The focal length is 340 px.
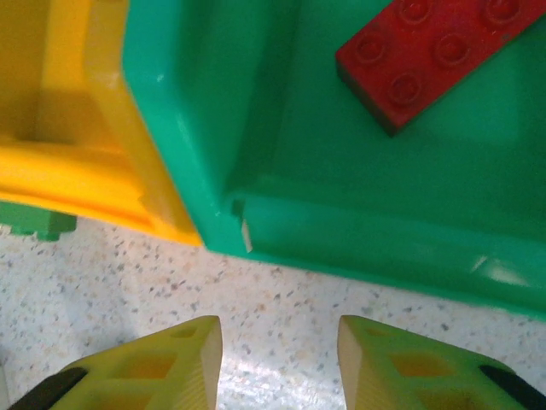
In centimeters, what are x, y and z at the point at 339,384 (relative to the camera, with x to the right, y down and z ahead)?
(2.6, 7.0, 13.1)

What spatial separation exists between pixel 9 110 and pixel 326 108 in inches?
5.50

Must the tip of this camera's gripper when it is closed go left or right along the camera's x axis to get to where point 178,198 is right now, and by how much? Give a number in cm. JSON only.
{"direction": "left", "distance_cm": 2.7}

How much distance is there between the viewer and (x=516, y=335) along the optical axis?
0.377 feet

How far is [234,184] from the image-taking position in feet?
0.30

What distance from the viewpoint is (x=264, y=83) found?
101 millimetres

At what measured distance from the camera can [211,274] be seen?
0.14 meters

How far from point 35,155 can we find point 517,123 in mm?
167

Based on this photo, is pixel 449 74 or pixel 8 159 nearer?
pixel 449 74

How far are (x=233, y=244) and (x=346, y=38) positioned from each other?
86mm

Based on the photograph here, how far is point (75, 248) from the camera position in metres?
0.16

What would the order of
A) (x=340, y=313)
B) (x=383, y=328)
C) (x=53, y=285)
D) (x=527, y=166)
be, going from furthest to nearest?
(x=53, y=285) > (x=340, y=313) > (x=527, y=166) > (x=383, y=328)

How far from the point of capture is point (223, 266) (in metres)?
0.14

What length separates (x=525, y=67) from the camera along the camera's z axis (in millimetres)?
109

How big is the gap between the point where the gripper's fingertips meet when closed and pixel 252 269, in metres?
0.05

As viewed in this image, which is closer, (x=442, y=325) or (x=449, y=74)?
(x=449, y=74)

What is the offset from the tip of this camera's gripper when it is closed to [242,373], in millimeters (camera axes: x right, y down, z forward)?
(-15, 36, 49)

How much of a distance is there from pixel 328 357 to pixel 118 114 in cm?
11.5

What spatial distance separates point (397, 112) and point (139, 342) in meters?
0.09

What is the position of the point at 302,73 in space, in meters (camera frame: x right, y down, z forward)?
(0.011, -0.051, 0.125)

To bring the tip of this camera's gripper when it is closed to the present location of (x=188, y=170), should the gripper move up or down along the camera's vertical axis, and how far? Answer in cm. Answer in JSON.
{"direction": "up", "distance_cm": 4.3}

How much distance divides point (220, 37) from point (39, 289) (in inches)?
6.56

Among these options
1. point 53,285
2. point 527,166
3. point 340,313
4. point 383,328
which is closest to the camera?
point 383,328

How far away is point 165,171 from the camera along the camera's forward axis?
80 millimetres

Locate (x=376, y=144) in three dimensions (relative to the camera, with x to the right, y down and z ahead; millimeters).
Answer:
(37, -23, 120)

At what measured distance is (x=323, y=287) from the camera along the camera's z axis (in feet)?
0.43

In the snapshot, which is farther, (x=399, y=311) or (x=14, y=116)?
(x=14, y=116)
